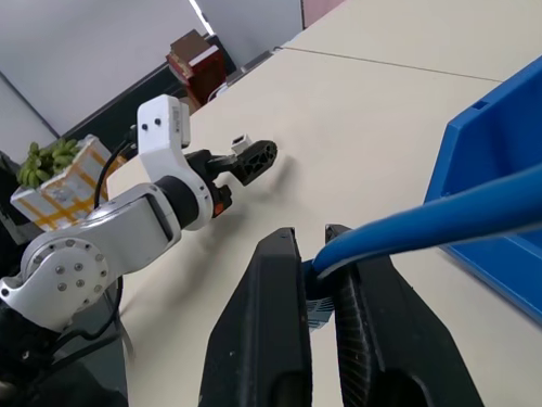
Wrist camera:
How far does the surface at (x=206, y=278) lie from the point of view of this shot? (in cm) roughly 35.2 cm
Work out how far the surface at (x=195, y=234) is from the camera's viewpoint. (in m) roughly 0.410 m
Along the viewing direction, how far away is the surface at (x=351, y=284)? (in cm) roughly 7.2 cm
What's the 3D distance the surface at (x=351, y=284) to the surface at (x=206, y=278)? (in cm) roughly 29.2 cm
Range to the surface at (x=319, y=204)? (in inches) roughly 13.7 in
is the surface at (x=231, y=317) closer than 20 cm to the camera yep
